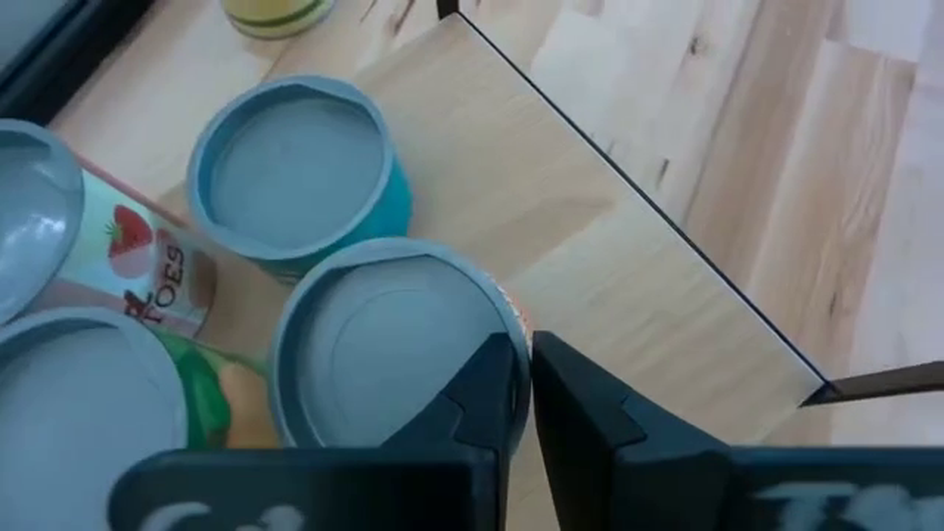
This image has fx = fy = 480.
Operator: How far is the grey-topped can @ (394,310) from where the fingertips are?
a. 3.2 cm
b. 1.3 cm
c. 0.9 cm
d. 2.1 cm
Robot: a
